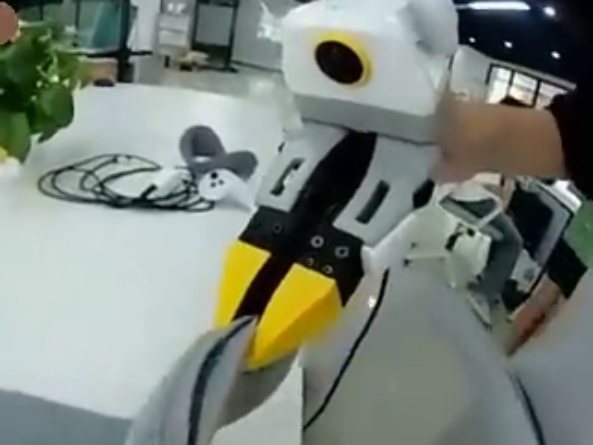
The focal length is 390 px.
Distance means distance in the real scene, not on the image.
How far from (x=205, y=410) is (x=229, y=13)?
6.71 meters

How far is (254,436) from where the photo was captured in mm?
305

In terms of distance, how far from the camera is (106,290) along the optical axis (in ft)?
1.33

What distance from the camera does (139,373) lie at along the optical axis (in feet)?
1.06

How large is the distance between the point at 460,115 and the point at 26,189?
2.170 ft

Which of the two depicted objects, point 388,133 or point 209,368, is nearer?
point 209,368

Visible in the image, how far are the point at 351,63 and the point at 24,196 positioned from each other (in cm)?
60.9

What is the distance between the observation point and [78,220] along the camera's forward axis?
0.52 meters

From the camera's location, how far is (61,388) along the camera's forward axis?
0.907 ft

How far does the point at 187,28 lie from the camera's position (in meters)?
5.84

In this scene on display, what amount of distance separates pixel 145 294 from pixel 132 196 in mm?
234

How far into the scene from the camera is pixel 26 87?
50.3 centimetres

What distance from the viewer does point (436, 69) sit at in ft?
0.57

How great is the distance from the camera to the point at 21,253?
419mm

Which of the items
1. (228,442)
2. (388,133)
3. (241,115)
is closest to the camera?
(388,133)

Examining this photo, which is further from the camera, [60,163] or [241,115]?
[241,115]

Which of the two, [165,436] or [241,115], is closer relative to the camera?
[165,436]

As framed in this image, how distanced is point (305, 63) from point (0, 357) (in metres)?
0.36

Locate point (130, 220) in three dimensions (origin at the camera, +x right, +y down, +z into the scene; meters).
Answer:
(-0.250, -0.008, 0.560)

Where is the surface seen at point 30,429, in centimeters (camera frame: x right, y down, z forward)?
(-20.9, 16.2, 22.8)

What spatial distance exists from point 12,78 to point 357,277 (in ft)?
1.98

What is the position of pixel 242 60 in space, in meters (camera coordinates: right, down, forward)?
(-0.698, -2.708, 6.084)

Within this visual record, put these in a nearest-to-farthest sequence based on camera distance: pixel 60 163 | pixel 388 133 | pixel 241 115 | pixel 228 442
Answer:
pixel 388 133
pixel 228 442
pixel 60 163
pixel 241 115
